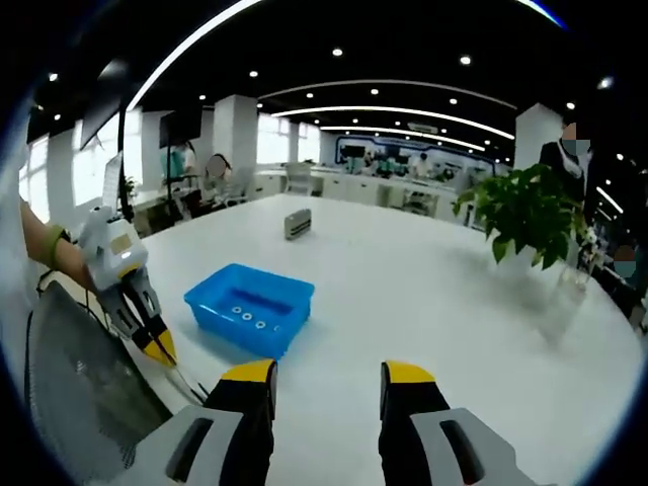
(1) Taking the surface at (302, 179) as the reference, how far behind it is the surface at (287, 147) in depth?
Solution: 2.2 meters
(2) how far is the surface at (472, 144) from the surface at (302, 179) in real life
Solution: 4.1 meters
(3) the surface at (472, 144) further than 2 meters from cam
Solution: yes
